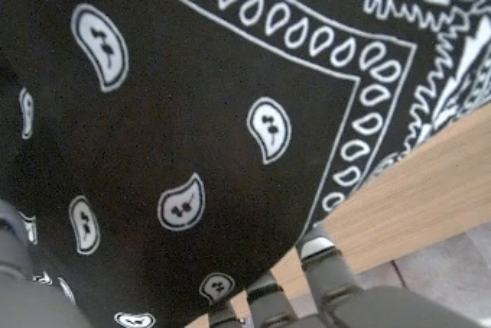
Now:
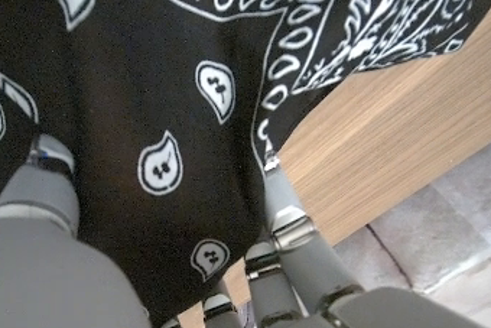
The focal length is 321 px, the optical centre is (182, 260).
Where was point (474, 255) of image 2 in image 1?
out of view
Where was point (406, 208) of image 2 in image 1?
[435, 253]
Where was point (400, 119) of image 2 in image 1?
[445, 160]
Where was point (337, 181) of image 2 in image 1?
[368, 211]
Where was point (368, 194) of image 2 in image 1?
[399, 230]
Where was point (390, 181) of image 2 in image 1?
[424, 221]
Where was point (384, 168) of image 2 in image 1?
[420, 207]
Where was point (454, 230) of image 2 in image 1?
[481, 284]
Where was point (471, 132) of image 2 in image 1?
out of view
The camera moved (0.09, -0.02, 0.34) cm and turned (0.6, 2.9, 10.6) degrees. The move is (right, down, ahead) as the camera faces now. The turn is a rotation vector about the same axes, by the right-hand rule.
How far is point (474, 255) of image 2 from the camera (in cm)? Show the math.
In image 1: out of view, so can't triangulate
Depth by eye ≈ 32.1 cm
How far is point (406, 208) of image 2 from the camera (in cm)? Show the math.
In image 1: (435, 253)
Lens distortion: small, but non-square pixels can throw off triangulation
Depth by eye ≈ 37.2 cm
